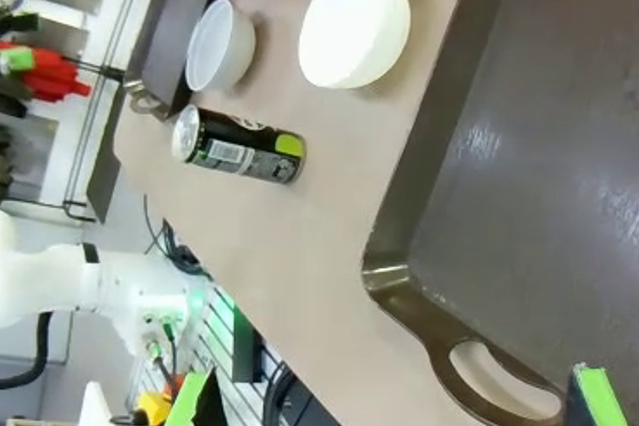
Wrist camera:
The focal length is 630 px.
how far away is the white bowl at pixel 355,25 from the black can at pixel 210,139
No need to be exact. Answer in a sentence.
The real-world distance between the black can at pixel 210,139 and the white bowl at pixel 355,25 is approximately 159 millimeters.
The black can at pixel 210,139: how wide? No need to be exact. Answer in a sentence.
To grasp the black can at pixel 210,139, the gripper must open about 48 millimeters.
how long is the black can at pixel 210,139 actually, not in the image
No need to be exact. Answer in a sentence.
The object referred to as the black can at pixel 210,139 is roughly 122 millimeters long.
